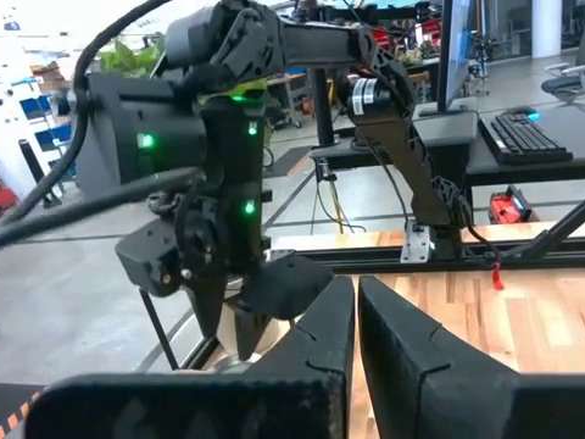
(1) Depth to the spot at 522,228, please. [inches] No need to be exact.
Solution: approximately 30 in
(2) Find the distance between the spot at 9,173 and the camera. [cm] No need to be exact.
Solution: approximately 545 cm
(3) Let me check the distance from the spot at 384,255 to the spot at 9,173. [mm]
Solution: approximately 6144 mm
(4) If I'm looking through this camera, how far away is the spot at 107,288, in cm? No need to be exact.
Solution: approximately 307 cm
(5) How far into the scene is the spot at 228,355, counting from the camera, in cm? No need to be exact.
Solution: approximately 62 cm
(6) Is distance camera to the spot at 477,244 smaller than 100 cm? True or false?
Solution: true
